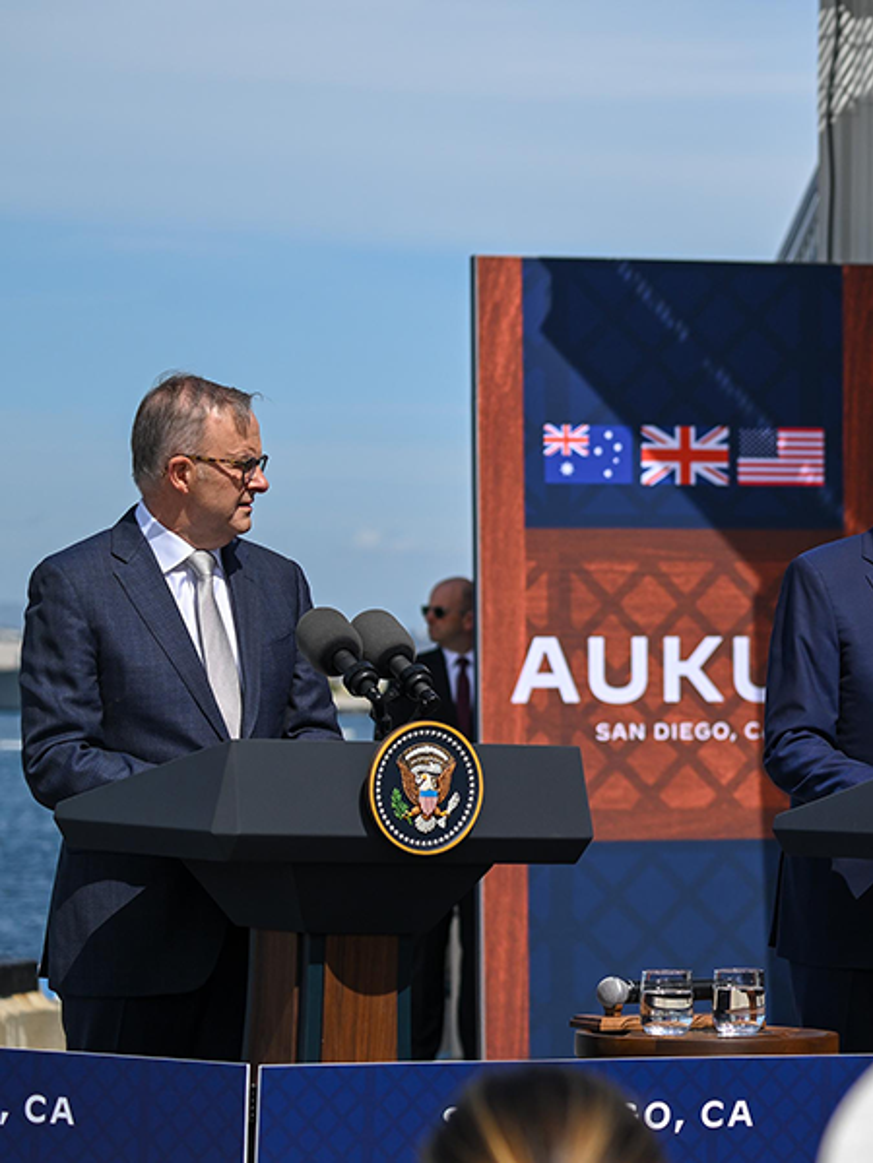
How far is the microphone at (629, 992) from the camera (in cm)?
557.6
